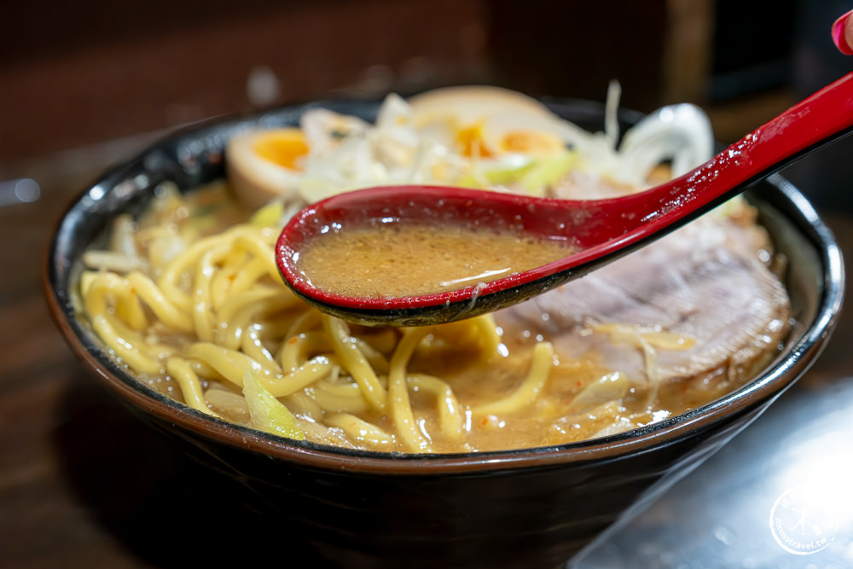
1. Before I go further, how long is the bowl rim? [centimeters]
16.1
